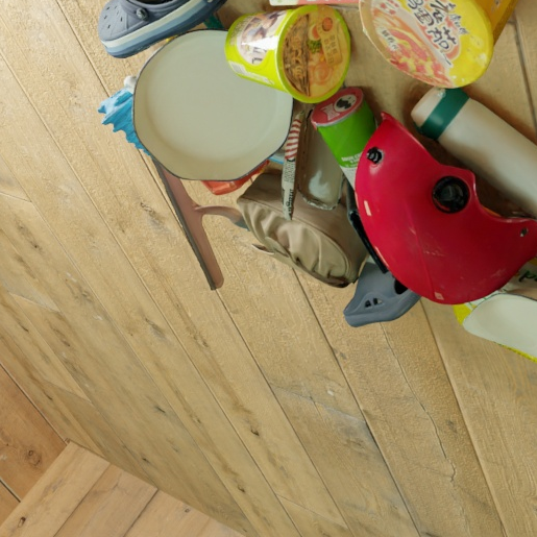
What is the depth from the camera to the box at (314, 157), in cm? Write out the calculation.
Opposite edges: (303, 104), (287, 219)
Real span across the view ≈ 15.1 cm
Apparent span = √((303 - 287)² + (219 - 104)²) = 116 px
Focal length ≈ 960 px
Depth = focal length · real span / apparent span = 960 · 15.1 / 116 = 125.0 cm
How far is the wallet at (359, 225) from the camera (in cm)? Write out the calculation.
Opposite edges: (346, 185), (384, 272)
Real span across the view ≈ 12.6 cm
Apparent span = √((384 - 346)² + (272 - 185)²) = 95 px
Depth = focal length · real span / apparent span = 960 · 12.6 / 95 = 127.3 cm
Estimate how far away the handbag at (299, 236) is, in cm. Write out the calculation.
Opposite edges: (240, 195), (364, 262)
Real span across the view ≈ 20.3 cm
Apparent span = √((364 - 240)² + (262 - 195)²) = 141 px
Depth = focal length · real span / apparent span = 960 · 20.3 / 141 = 138.2 cm
